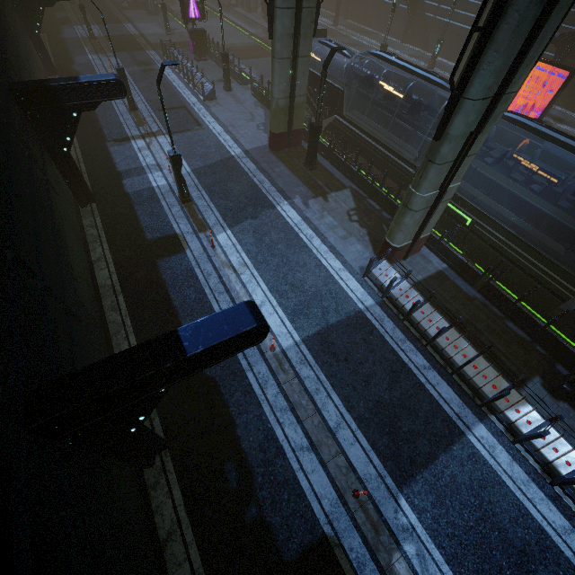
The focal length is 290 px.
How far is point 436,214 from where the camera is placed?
1141 centimetres

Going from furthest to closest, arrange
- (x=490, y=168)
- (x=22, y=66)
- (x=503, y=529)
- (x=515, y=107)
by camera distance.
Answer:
(x=515, y=107), (x=22, y=66), (x=490, y=168), (x=503, y=529)

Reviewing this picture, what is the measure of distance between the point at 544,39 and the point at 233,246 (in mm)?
11385

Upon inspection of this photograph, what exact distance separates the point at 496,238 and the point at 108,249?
650 inches

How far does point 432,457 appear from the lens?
832 centimetres

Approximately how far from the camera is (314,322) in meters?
10.8

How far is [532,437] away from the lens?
8.06 metres

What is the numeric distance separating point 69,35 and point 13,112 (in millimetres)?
30976

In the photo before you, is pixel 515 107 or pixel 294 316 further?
pixel 515 107

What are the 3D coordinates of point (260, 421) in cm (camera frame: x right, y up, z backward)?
(-82, -401, -858)

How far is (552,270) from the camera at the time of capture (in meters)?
10.9

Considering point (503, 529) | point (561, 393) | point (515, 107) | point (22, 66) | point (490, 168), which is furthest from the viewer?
point (515, 107)

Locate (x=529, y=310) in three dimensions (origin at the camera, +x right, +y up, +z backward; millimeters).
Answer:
(10935, -1035, -12984)

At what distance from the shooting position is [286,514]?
24.0 ft

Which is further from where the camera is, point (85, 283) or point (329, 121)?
point (329, 121)

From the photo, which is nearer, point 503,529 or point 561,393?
point 503,529

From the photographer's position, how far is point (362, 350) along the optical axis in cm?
1022

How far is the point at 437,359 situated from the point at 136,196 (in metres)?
15.4

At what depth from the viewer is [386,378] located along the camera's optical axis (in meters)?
9.66

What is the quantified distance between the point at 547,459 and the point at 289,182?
15257 mm

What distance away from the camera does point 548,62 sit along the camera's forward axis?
56.2 feet

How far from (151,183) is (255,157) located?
622 centimetres

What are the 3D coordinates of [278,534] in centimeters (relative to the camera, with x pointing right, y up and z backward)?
(-23, -607, -707)
